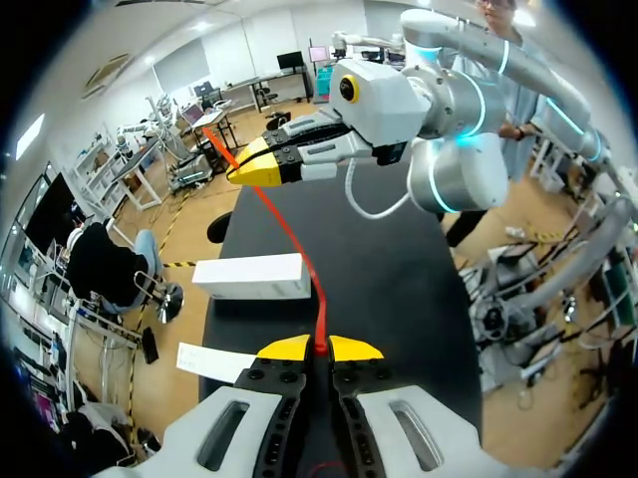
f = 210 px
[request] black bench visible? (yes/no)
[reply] yes
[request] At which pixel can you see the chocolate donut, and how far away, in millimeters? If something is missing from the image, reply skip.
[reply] skip
